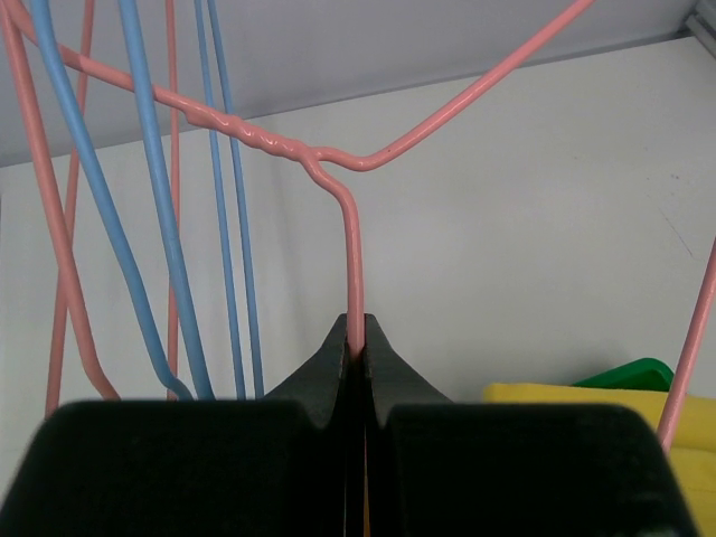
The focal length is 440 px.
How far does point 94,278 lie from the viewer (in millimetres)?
524

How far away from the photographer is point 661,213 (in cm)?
52.2

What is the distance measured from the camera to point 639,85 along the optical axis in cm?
61.1

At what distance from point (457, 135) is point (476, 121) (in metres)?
0.037

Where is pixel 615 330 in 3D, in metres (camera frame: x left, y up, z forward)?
(-0.272, -0.063, 0.464)

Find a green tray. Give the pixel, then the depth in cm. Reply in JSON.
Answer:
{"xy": [631, 371], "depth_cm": 39.1}

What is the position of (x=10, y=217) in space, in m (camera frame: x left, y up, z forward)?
(0.461, 0.071, 0.568)

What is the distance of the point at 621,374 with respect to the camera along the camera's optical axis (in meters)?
0.392

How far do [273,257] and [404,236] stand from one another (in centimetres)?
15.9

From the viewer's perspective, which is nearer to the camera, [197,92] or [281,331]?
[281,331]

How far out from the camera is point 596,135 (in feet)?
1.890

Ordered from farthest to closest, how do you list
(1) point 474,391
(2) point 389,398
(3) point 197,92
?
(3) point 197,92, (1) point 474,391, (2) point 389,398

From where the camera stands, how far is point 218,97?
0.596m

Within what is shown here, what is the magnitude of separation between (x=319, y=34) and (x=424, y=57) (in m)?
0.157

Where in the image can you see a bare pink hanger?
[352, 252]

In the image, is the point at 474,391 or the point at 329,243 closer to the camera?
the point at 474,391

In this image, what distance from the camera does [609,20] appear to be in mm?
633

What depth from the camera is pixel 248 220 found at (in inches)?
21.52

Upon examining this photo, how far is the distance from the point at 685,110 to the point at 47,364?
2.819ft
